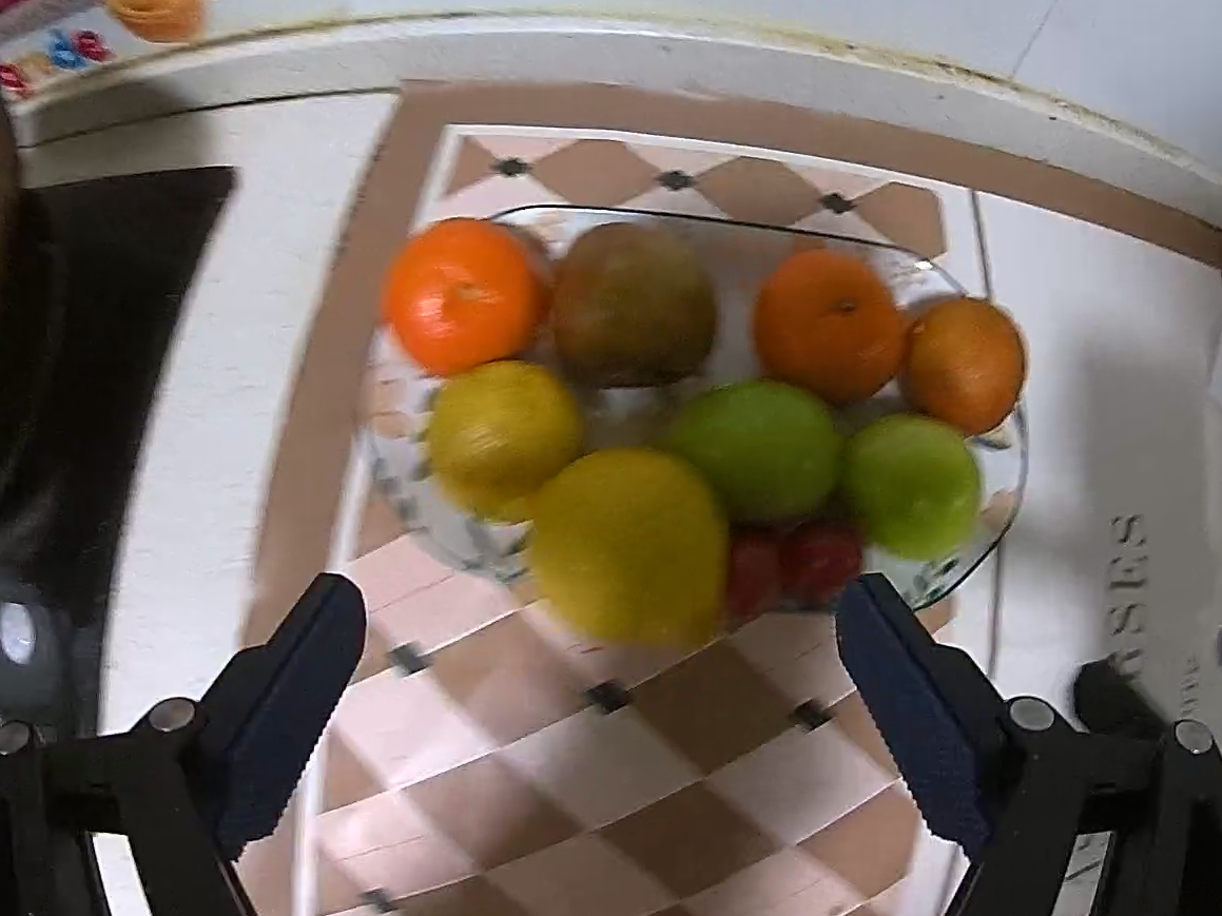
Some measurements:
### From the camera's view, to catch the large yellow fruit @ <631, 530> before it topples sideways into the dark red tomato @ <823, 549>, put the support on its left or right side?
Options: left | right
right

### Assuming x increases rightward, does the dark red tomato @ <823, 549> have a larger x-coordinate than the image's centre pixel?
Options: no | yes
yes

### If the large yellow fruit @ <631, 530> rested centered on top of the dark red tomato @ <823, 549>, would it hide the dark red tomato @ <823, 549> from a camera looking straight down?
Options: no | yes
yes

